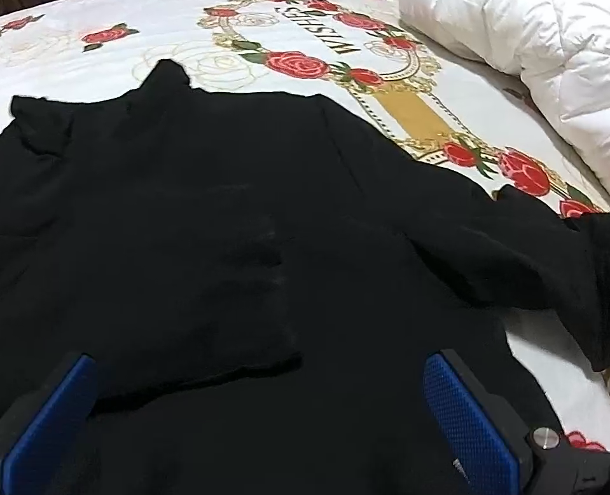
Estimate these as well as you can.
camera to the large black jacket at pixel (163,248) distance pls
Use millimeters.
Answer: 214 mm.
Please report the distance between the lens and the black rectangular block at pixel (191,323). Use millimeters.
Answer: Not in the image.
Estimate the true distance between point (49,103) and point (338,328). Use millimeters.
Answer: 339 mm.
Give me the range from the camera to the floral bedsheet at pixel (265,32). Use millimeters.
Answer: 609 mm.
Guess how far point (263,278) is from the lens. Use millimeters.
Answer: 221 mm.
